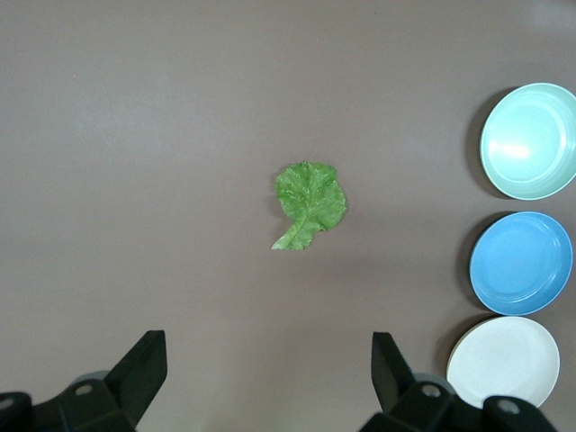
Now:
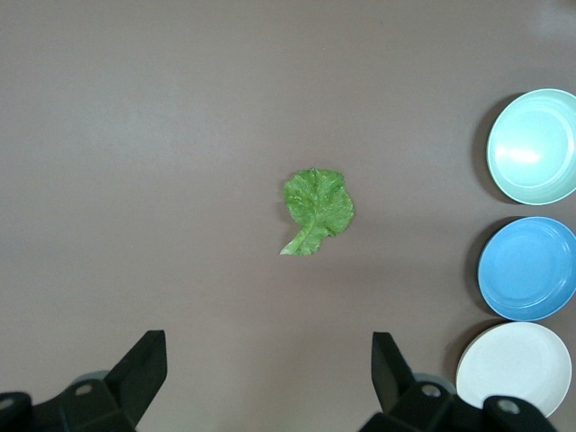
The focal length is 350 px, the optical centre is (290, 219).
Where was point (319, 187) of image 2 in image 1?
[312, 181]
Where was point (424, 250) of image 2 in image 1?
[416, 245]
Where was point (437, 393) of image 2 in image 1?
on the gripper
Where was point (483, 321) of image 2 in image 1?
[474, 316]
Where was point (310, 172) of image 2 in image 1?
[303, 165]
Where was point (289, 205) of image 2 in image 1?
[281, 199]
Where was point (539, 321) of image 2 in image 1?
[529, 316]
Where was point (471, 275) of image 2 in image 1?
[462, 270]
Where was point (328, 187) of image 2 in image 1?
[321, 181]
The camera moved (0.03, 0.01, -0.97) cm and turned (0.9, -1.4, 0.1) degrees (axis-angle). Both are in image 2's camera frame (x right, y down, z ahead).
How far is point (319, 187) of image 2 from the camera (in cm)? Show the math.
Match in image 1: (312, 181)
Lens distortion: small
Corrected for the turn = (312, 181) rotated by (-0.9, 1.4, -0.1) degrees = (320, 186)
Disparity in x = 320 − 319 = 1 px, too small to triangulate
Depth ≈ 59.2 cm
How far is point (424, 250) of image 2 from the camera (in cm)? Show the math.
Match in image 1: (416, 245)
Lens distortion: small
Corrected for the turn = (416, 245) rotated by (-0.9, 1.4, -0.1) degrees = (426, 251)
Disparity in x = 426 − 424 = 2 px, too small to triangulate
Depth ≈ 63.9 cm
